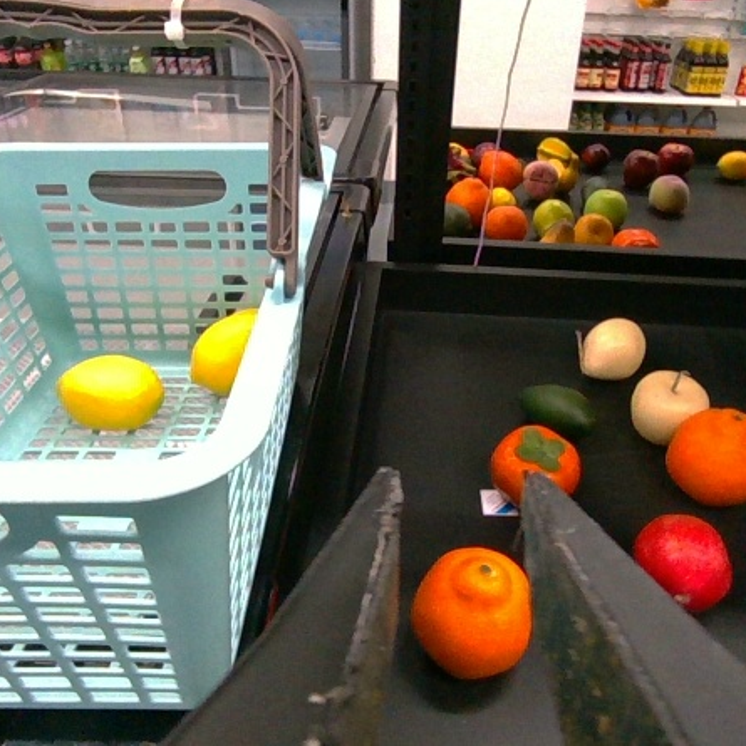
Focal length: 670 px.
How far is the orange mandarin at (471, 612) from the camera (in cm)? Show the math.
Actual size ≈ 9.4 cm
Edges: (471, 547), (471, 679)
Apparent size = 679 - 547 = 132 px
Depth = focal length × actual size / apparent size = 670 × 9.4 / 132 = 47.7 cm
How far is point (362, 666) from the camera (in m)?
0.07
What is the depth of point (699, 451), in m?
0.66
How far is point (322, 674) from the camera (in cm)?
6.1
